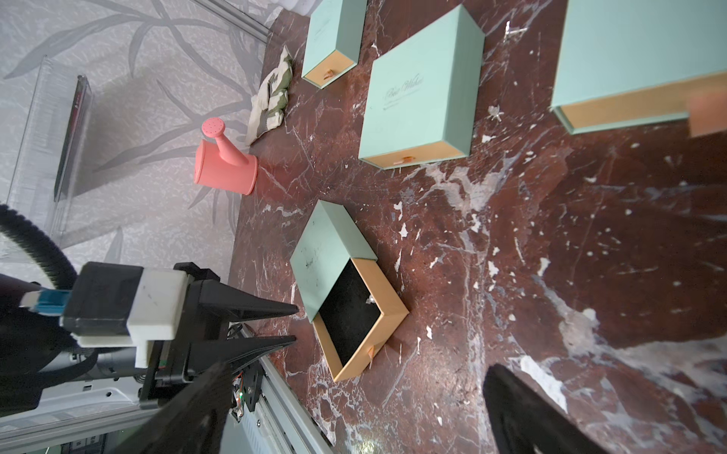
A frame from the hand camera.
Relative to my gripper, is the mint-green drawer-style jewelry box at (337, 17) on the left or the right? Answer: Left
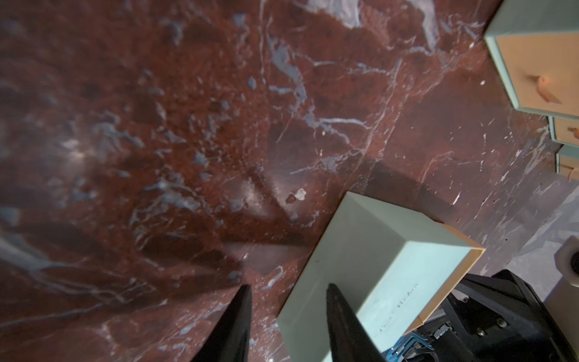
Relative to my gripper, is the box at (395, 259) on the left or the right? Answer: Right
